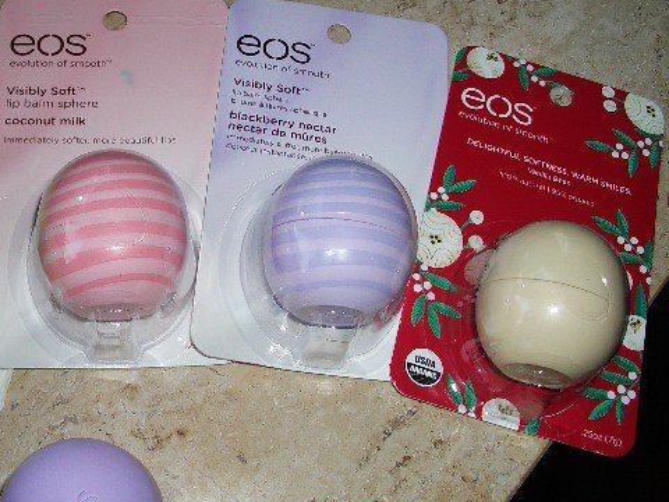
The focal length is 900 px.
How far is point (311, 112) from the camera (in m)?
0.24
